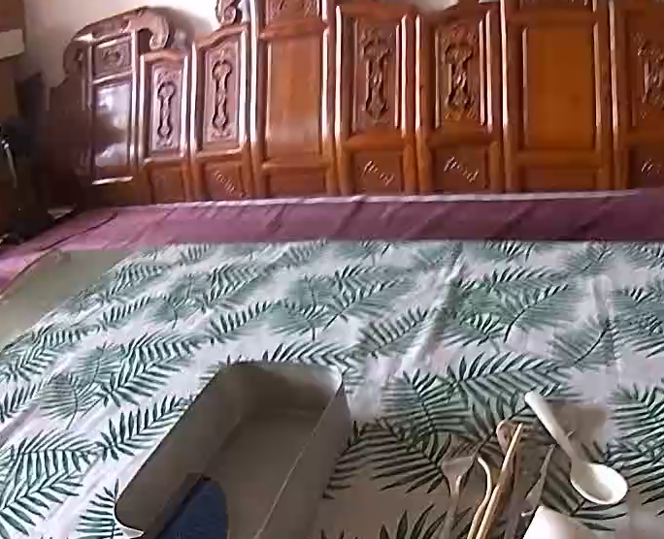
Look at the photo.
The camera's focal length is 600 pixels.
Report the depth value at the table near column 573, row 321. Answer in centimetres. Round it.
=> 60 centimetres
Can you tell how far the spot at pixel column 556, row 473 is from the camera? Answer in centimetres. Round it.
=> 41 centimetres
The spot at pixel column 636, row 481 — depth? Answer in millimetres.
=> 379 millimetres
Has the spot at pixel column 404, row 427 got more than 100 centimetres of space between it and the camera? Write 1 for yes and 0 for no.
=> 0
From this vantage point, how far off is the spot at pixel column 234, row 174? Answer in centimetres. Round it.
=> 174 centimetres
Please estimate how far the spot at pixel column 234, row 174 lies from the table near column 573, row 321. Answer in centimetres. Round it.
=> 131 centimetres
